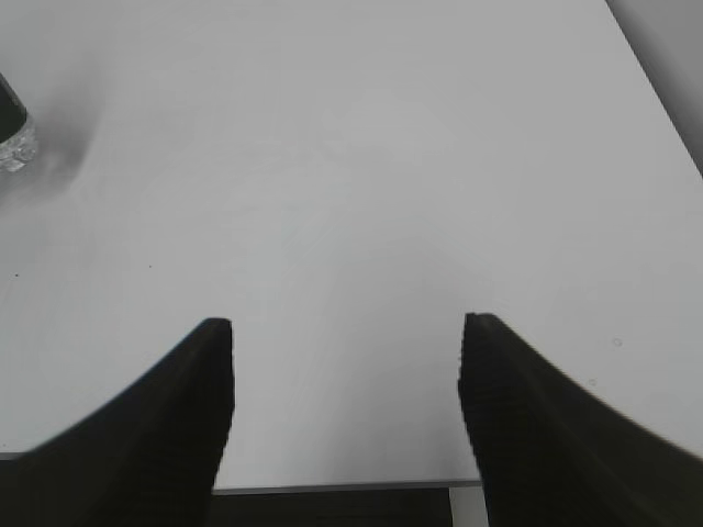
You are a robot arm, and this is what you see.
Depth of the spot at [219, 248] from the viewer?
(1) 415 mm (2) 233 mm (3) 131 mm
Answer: 1
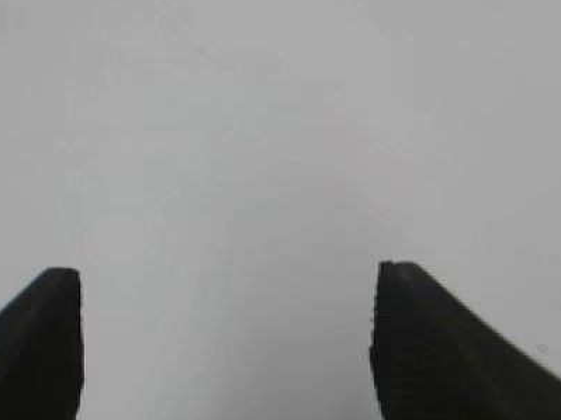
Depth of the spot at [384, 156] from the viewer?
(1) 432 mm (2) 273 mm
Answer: 1
